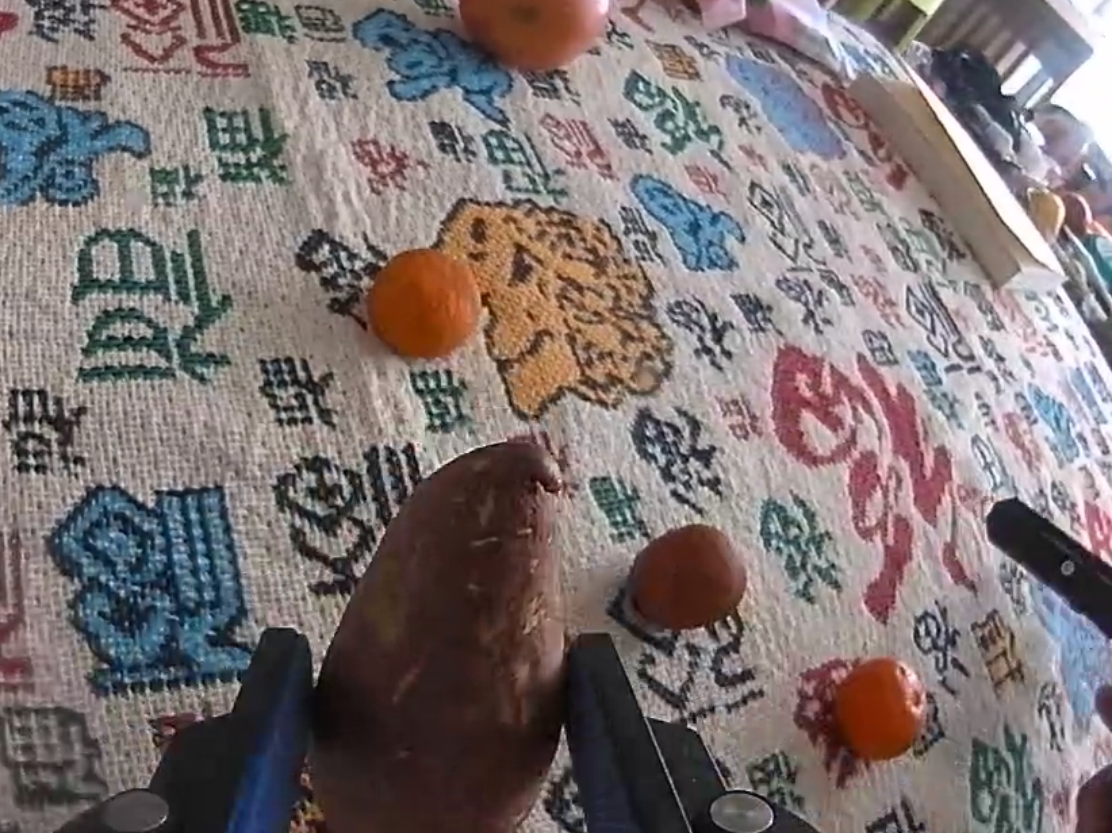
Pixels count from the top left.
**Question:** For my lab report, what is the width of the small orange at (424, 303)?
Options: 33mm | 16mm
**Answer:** 33mm

